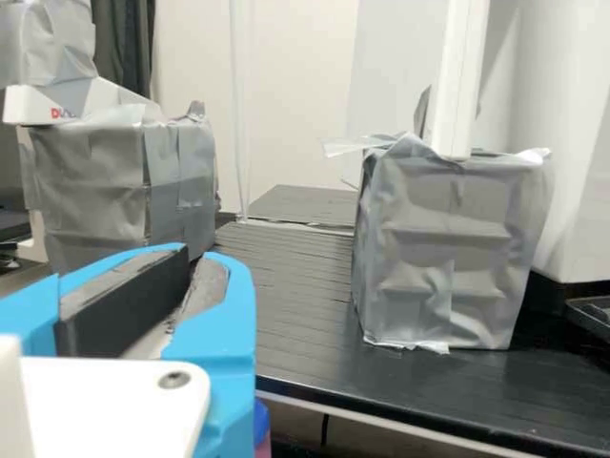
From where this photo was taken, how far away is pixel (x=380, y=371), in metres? 0.222 metres
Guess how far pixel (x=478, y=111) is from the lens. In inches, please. 11.9 inches
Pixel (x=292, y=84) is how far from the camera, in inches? 43.1 inches
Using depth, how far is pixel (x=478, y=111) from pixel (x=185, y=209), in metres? 0.231 metres
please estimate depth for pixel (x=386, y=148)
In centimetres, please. 23.6 centimetres
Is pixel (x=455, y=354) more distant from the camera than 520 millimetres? No
